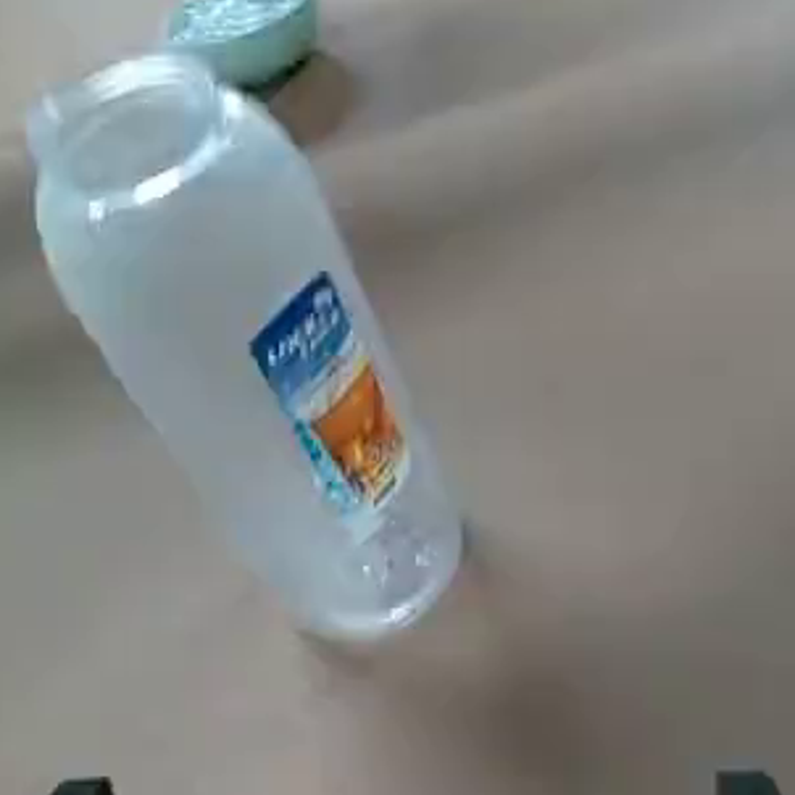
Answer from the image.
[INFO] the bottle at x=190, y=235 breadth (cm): 9
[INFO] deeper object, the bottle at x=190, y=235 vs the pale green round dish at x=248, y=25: pale green round dish
